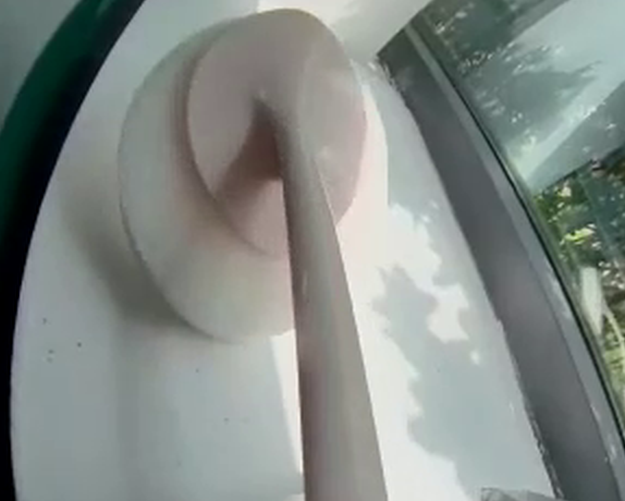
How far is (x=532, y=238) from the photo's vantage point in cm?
27.8

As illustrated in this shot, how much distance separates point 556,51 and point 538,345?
0.581m

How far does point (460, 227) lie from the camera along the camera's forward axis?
297 mm

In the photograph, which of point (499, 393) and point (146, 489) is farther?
point (499, 393)

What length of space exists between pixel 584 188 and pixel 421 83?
34.3 centimetres

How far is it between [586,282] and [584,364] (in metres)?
0.337

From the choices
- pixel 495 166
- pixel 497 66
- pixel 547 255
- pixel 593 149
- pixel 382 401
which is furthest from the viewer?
pixel 497 66

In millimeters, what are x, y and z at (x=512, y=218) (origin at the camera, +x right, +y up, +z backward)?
(175, 36, -263)

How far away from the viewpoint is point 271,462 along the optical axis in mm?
98

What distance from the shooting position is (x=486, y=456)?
0.483 ft

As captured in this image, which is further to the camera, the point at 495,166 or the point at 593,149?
the point at 593,149

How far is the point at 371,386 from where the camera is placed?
0.455ft

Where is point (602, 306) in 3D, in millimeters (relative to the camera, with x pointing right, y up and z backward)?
(465, -68, -396)

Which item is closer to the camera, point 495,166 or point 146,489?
point 146,489

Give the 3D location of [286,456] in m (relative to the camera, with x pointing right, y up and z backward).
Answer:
(-0.013, -0.069, -0.102)

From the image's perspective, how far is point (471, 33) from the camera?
0.612 metres

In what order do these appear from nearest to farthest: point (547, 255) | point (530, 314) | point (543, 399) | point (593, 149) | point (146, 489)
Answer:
point (146, 489), point (543, 399), point (530, 314), point (547, 255), point (593, 149)

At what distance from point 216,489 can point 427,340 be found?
13.8cm

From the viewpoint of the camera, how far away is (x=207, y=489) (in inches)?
3.32

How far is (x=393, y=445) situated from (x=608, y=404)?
9.36 inches

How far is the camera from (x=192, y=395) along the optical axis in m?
0.101

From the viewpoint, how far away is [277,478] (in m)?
0.095

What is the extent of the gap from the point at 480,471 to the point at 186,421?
15.4cm
